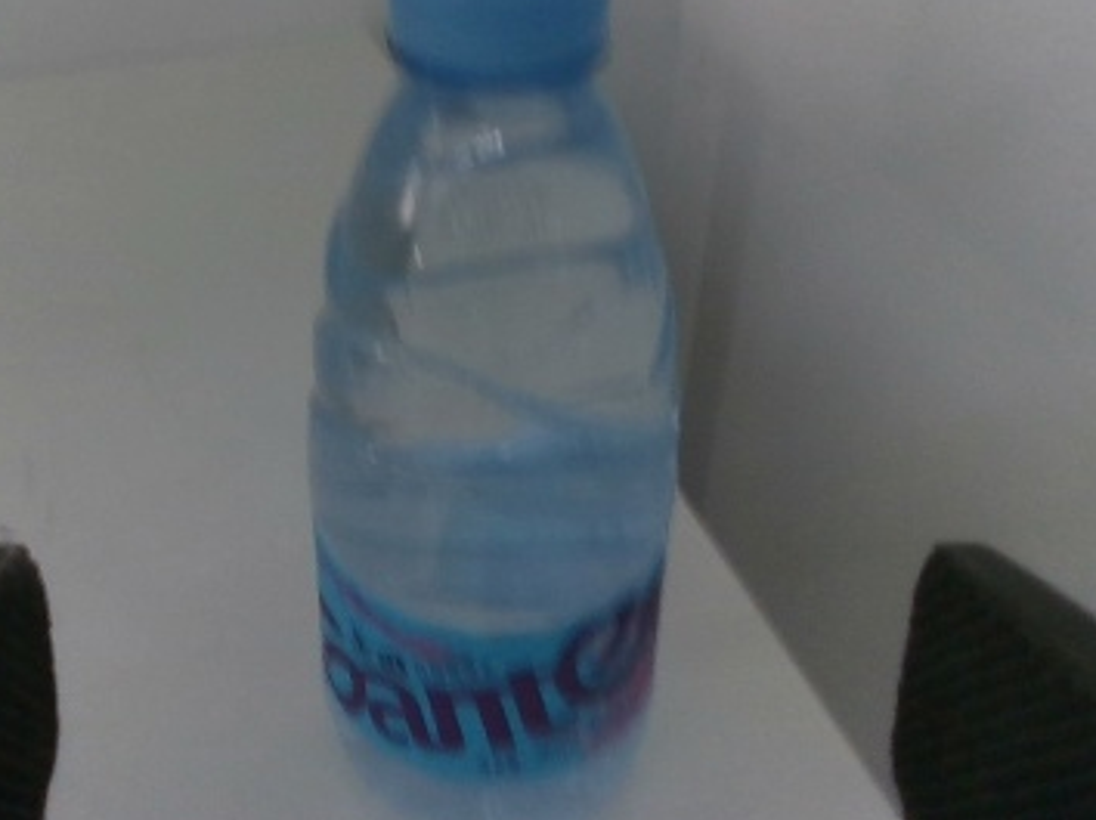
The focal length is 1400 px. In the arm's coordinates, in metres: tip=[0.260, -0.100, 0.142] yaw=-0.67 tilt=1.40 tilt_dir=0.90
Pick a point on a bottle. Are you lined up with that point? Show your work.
Bottle: at (447, 663)
Spot straight below the gripper: below the picture
Error right in the picture ≈ 0.001 m
Error up in the picture ≈ 0.084 m
Picture right, in the arm's axes = (cos(yaw), sin(yaw)) = (cos(-0.67), sin(-0.67)) = (0.784, -0.621)
Picture up, in the arm's axes = (-sin(yaw), cos(yaw)) = (0.621, 0.784)
Move = error right × picture right + error up × picture up = 0.001 × (0.784, -0.621) + 0.084 × (0.621, 0.784) = (0.053, 0.065) m
New position = tip + move = (0.260, -0.100) + (0.053, 0.065) = (0.313, -0.035) m
Length of the move = √(0.053² + 0.065²) = 0.084 m
Lined up (within 0.02 m)? 0.084 ≥ 0.02, so no
